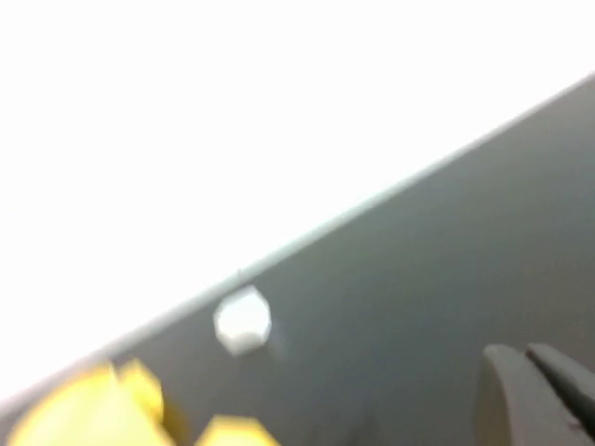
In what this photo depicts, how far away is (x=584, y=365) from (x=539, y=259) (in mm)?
87

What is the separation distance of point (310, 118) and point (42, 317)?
34.9cm

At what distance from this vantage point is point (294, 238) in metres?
0.550

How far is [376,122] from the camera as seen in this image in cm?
51.6

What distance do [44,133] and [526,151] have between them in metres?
0.405

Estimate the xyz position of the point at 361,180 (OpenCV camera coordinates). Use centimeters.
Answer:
(6.8, -4.7, 53.9)

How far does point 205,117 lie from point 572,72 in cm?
32.6

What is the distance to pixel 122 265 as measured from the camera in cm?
56.9

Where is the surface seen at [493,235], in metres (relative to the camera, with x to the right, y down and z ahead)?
(0.130, 0.004, 0.362)

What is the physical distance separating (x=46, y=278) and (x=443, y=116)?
1.375ft

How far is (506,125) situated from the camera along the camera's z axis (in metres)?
0.488

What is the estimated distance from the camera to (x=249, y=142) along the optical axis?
0.516 meters

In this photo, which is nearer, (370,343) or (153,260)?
(370,343)

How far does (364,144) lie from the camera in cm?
52.4

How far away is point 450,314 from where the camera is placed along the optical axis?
0.320 metres

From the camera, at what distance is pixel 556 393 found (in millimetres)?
93

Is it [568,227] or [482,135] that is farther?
[482,135]

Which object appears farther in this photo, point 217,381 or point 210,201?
point 210,201

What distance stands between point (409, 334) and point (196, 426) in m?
0.154

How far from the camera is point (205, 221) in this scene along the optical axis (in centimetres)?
55.1

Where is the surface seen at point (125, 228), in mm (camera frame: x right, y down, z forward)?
(-160, -1, 550)
